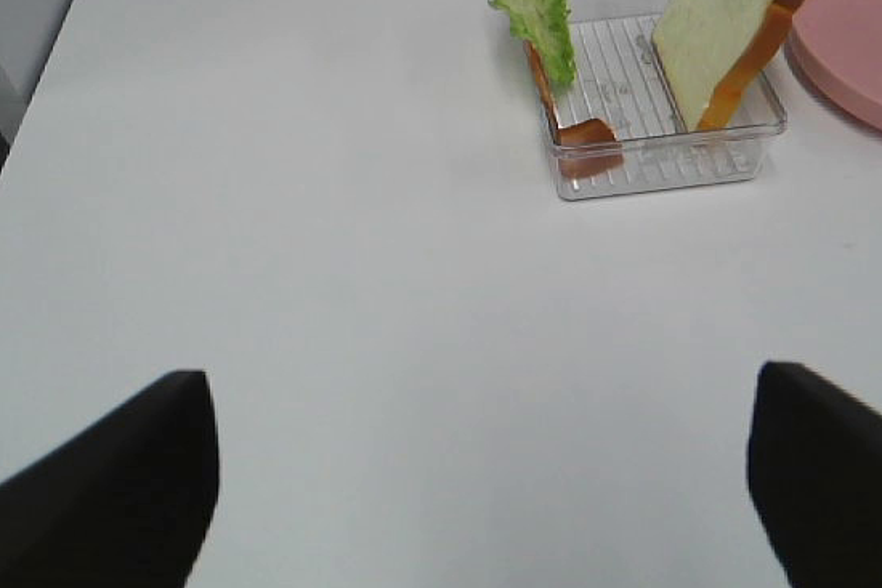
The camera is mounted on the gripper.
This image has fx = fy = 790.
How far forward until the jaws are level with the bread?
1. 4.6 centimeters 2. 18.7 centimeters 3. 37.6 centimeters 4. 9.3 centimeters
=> 3
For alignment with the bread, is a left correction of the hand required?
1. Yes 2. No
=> 2
